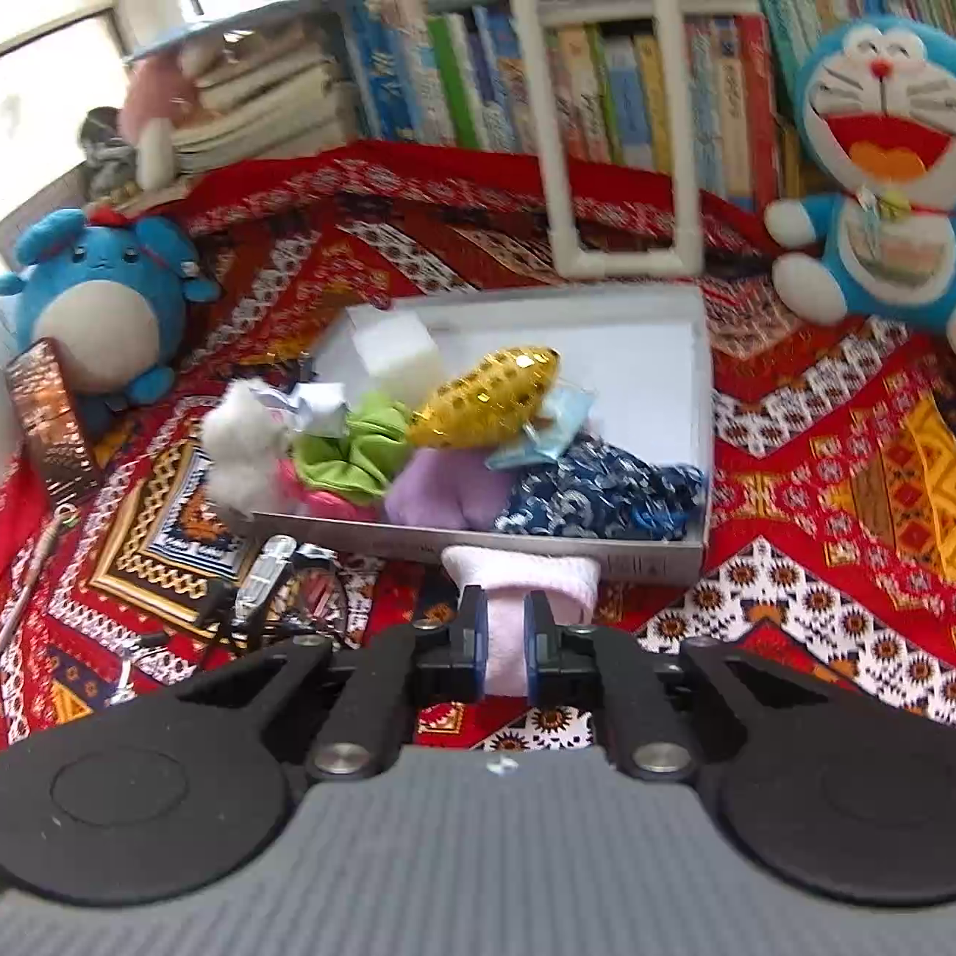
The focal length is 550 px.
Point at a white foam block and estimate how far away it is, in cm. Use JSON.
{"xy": [401, 354], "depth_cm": 34.6}
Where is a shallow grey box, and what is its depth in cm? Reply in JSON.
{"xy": [658, 563], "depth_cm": 24.1}
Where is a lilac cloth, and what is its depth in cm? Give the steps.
Location: (437, 493)
Edge pixels: (391, 485), (512, 491)
Apparent span = sqrt((512 - 391)**2 + (491 - 485)**2) = 121 px
Physical span ~ 6.8 cm
Depth = focal length * physical span / apparent span = 550 * 6.8 / 121 = 30.9 cm
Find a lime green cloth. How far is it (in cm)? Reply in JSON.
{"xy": [357, 449], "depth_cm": 30.5}
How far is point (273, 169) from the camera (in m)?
0.406
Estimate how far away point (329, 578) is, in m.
0.255
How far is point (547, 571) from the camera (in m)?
0.224
